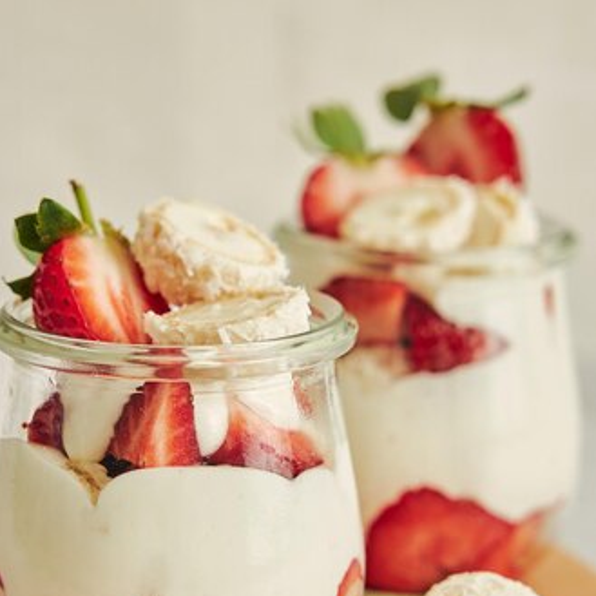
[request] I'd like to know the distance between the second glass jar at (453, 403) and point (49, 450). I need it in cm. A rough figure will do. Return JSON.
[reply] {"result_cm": 12}
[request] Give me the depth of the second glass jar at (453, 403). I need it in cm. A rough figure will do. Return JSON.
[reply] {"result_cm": 55}
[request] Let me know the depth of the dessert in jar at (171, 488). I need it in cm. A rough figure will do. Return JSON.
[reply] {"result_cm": 45}
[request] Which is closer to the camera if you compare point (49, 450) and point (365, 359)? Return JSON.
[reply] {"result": "point (49, 450)"}
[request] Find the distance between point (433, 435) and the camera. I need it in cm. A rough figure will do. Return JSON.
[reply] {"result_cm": 55}
